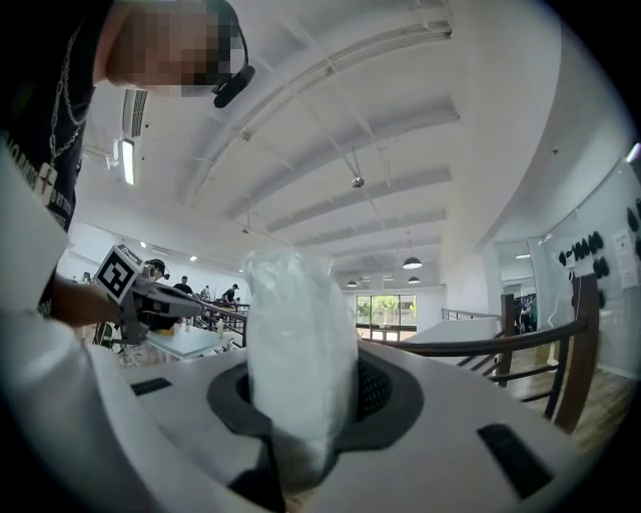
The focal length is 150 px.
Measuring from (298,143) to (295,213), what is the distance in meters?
2.368

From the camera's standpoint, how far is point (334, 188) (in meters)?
3.374

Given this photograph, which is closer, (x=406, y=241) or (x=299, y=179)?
(x=299, y=179)

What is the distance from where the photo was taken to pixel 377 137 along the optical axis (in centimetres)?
191.8

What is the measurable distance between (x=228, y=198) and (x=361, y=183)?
330.9 cm

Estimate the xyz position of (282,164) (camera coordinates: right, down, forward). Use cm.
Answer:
(-73.3, -181.1, 263.0)

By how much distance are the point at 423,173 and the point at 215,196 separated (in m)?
4.901

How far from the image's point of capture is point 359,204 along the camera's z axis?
3783 millimetres

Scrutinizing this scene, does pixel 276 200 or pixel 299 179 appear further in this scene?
pixel 276 200

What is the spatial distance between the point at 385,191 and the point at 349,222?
171.5 centimetres

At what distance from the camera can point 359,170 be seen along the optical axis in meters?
2.197

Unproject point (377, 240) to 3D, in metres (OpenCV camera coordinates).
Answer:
(2.131, -0.634, 5.492)

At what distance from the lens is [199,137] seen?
1634 mm

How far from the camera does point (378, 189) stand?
328.4 centimetres

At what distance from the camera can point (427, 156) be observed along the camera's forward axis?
2.210 metres

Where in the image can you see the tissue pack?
[298,362]

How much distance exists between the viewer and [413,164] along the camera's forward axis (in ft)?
8.096

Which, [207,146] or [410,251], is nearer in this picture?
[207,146]
